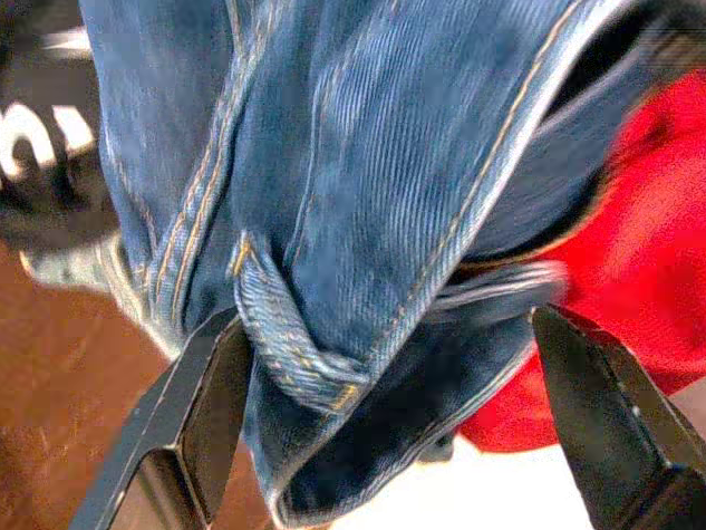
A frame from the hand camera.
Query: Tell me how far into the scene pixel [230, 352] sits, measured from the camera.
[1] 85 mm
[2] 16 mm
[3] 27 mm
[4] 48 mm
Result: 1
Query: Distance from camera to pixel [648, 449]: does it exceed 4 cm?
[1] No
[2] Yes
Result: 2
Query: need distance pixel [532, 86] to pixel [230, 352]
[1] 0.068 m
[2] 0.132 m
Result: 1
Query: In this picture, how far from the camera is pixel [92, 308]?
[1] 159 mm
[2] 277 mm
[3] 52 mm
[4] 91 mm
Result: 2
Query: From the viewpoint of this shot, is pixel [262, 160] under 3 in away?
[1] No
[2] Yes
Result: 1
